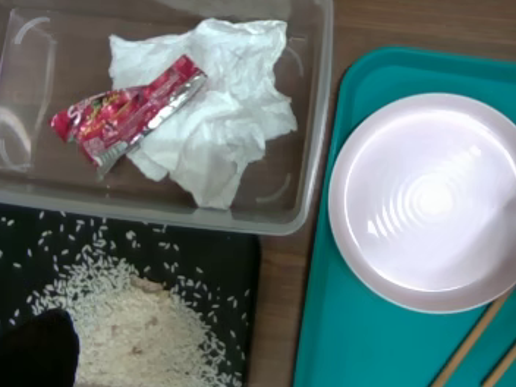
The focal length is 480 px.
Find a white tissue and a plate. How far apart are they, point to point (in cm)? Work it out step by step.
White tissue: pixel (203, 147), depth ≈ 41.2 cm
Plate: pixel (437, 175), depth ≈ 42.3 cm
Gap in the image plane ≈ 20.7 cm
Depth gap = 42.3 − 41.2 = 1.1 cm
Total distance = √(gap in the image plane² + depth gap²) = √(20.7² + 1.1²) = 20.7 cm
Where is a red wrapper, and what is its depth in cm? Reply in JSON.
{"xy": [110, 120], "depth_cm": 40.4}
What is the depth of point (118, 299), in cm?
42.5
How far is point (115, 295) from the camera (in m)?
0.42
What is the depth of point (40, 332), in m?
0.08
